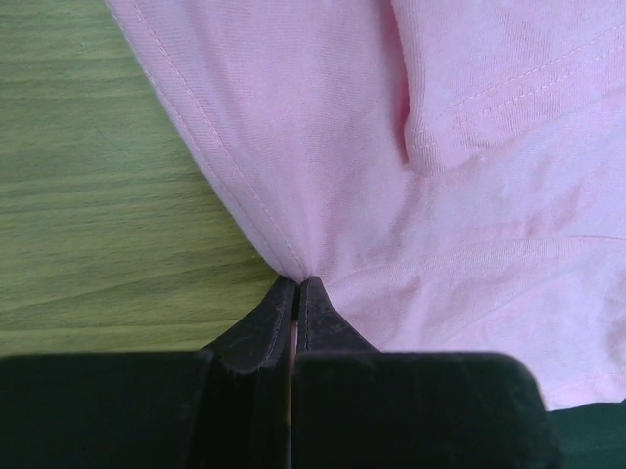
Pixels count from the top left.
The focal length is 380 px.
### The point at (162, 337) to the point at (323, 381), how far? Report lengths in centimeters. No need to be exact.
15 cm

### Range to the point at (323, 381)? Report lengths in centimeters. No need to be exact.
3 cm

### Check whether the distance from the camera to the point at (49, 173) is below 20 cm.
yes

